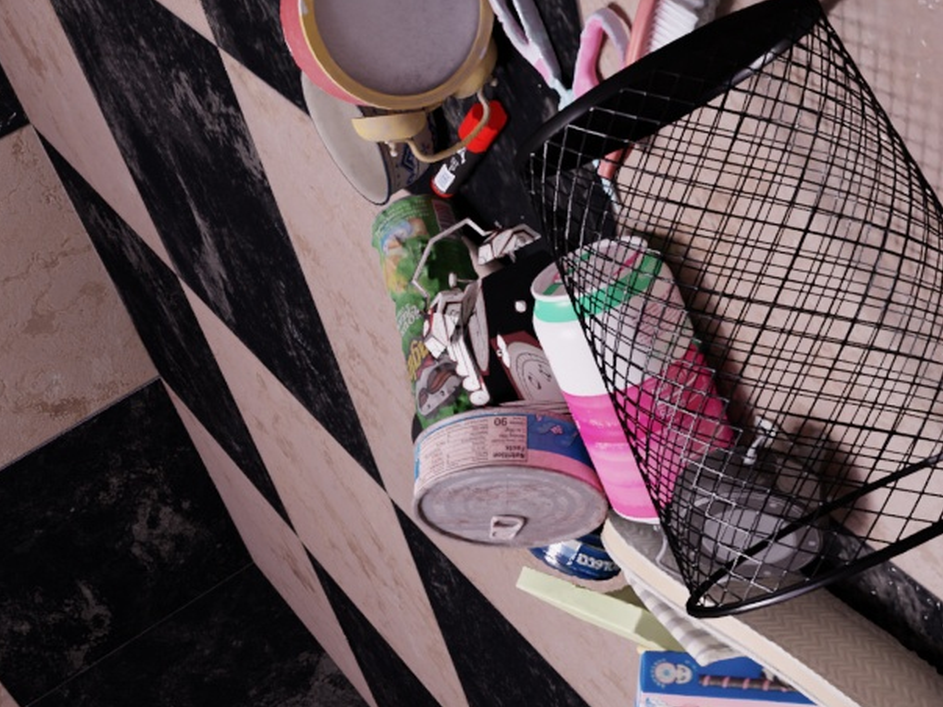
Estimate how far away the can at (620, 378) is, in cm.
88.2
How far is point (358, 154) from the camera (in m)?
1.017
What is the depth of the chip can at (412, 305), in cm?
104.8
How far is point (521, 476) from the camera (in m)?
0.931
